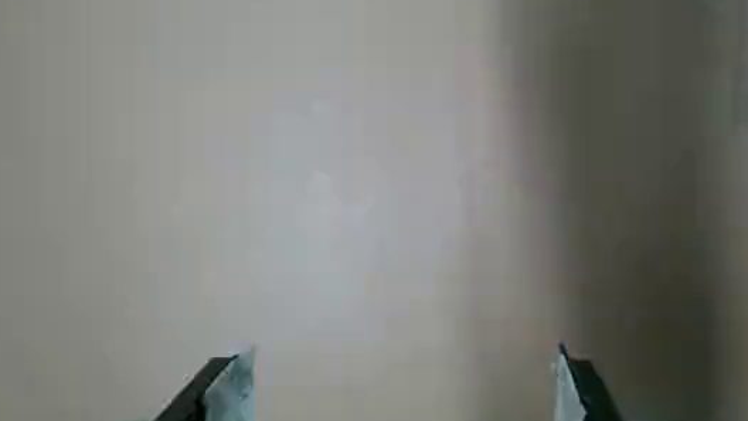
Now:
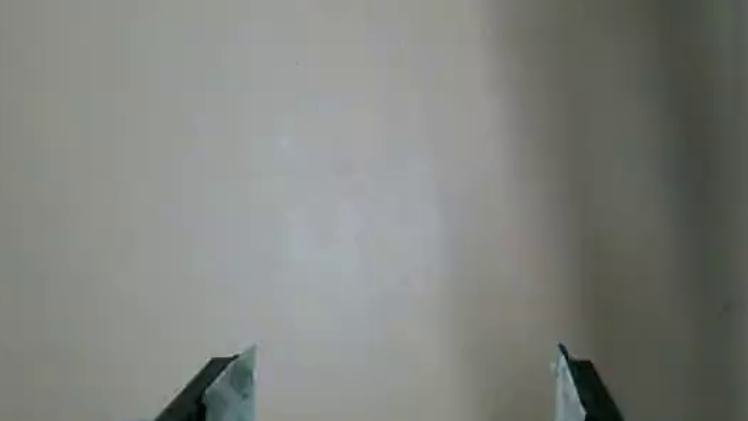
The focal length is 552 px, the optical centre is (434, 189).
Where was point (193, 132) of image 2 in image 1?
[234, 94]
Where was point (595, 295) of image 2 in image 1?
[596, 270]
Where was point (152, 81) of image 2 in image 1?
[200, 44]
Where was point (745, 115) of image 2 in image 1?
[742, 111]
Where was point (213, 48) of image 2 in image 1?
[260, 17]
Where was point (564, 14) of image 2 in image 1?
[584, 8]
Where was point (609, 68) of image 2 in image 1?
[622, 60]
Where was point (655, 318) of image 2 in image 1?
[650, 295]
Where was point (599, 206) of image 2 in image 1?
[606, 186]
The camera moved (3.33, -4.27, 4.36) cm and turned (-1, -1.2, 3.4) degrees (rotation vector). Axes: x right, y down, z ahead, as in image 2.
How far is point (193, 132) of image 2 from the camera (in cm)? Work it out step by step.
In image 1: (234, 94)
Lens distortion: small
Corrected for the turn = (234, 94) rotated by (1, 1.2, -3.4) degrees = (241, 96)
Parallax in x = 241 - 193 = 48 px
Pixels from centre = 241 - 434 = -193 px
Depth = (focal length * move right - pixels from centre * move ahead) / parallax = (552 * 3.33 - (-193) * 4.36) / 48 = (1838.16 - (-841.48)) / 48 = 2679.64 / 48 = 55.8 cm
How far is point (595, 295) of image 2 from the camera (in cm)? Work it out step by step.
In image 1: (596, 270)
Lens distortion: small
Corrected for the turn = (596, 270) rotated by (1, 1.2, -3.4) degrees = (613, 251)
Parallax in y = 251 - 295 = -44 px
Pixels from centre = 251 - 189 = 62 px
Depth = (focal length * move down - pixels from centre * move ahead) / parallax = (552 * (-4.27) - 62 * 4.36) / (-44) = (-2357.04 - 270.32) / (-44) = -2627.36 / (-44) = 59.7 cm
